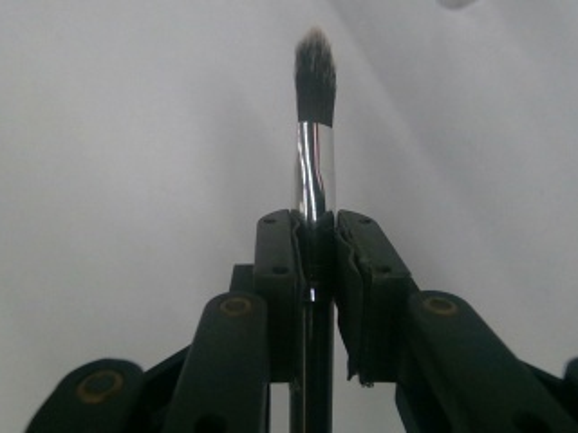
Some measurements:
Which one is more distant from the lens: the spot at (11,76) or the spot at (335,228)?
the spot at (11,76)
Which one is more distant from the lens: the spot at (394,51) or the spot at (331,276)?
the spot at (394,51)
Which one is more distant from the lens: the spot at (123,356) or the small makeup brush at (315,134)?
the spot at (123,356)
